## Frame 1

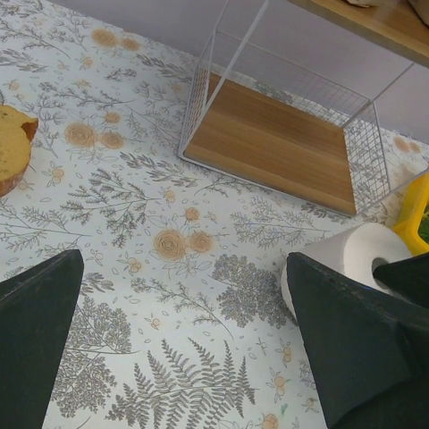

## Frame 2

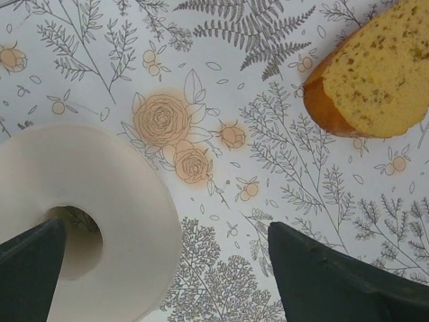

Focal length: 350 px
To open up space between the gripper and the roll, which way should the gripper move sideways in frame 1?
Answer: Left
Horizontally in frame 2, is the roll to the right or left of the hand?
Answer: Left
